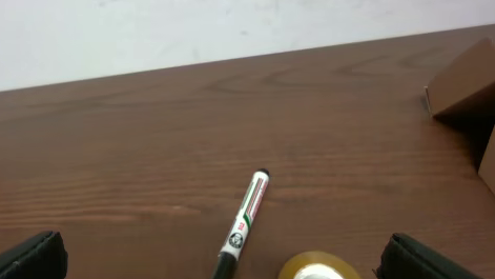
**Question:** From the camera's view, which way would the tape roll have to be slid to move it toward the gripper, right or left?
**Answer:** Left

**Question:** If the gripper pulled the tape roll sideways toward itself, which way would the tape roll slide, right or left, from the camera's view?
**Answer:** Left

